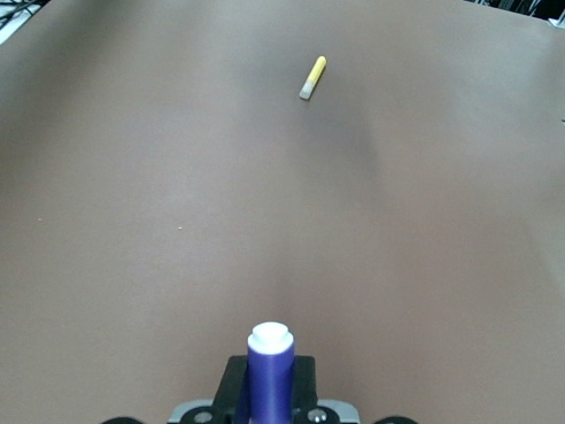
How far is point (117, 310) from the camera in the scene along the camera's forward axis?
389mm

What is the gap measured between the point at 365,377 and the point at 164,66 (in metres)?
0.55

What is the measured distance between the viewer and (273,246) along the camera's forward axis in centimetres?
47.1

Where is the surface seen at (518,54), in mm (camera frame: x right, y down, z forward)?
(553, -369, 1019)

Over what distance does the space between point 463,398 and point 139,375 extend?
274 millimetres

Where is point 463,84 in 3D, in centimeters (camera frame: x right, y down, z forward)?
(34.9, -24.6, 84.5)

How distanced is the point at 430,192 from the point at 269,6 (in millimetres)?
602

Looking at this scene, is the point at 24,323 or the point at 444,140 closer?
the point at 24,323

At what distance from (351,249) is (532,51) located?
884 millimetres

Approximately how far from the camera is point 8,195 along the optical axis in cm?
46.0

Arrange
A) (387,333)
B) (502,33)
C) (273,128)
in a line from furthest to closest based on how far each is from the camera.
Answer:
(502,33) > (273,128) > (387,333)

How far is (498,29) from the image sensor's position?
44.41 inches

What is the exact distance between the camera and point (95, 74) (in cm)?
65.0

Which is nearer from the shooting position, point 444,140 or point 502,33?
point 444,140

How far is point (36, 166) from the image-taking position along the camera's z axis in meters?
0.50

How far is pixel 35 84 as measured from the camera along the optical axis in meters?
0.61

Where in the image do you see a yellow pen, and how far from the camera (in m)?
[314, 78], 0.729 m

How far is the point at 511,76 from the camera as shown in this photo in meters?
0.92
